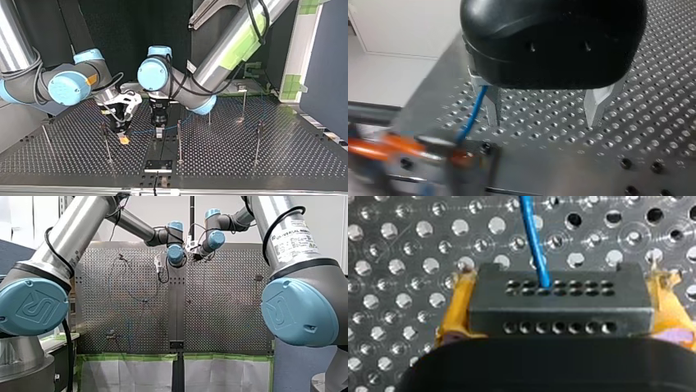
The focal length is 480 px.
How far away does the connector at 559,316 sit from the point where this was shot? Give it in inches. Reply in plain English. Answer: Around 4.4 inches.
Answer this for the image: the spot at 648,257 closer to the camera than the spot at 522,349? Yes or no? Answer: No
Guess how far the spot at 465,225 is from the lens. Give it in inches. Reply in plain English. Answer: It's 10.1 inches away.
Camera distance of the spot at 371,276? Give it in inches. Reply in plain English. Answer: Looks like 10.9 inches.
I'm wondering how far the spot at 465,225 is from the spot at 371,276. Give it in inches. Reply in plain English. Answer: Approximately 2.6 inches.
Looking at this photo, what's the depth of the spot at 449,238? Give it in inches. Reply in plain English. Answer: Maybe 10.2 inches.
